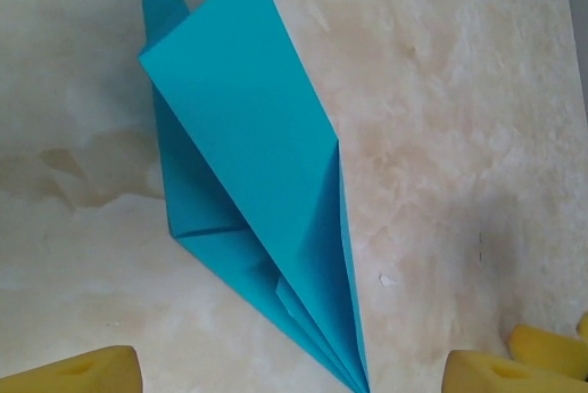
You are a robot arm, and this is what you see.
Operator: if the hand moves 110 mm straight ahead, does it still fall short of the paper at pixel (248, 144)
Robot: No
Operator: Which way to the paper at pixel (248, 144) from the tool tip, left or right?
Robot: Relative to my fingers, the paper at pixel (248, 144) is on my left.
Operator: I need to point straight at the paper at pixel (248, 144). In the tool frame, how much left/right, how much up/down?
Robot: To center the paper at pixel (248, 144) on the tool axis, the gripper moves 16 mm to the left and 21 mm up.
